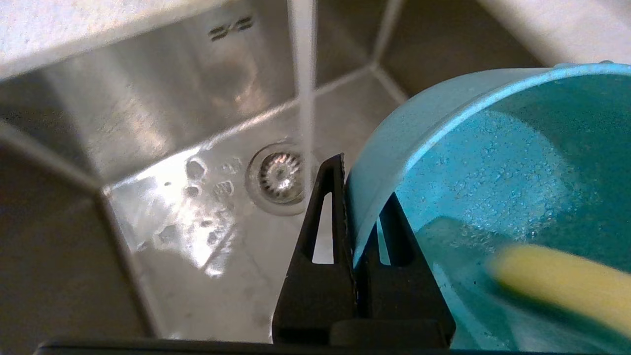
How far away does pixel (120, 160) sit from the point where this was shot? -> ~41.0 cm
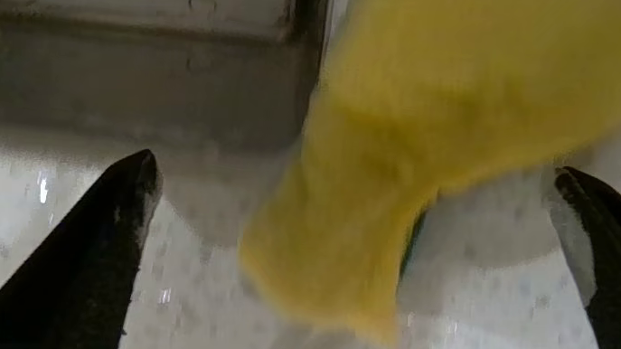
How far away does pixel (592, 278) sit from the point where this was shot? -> ~10.5 cm
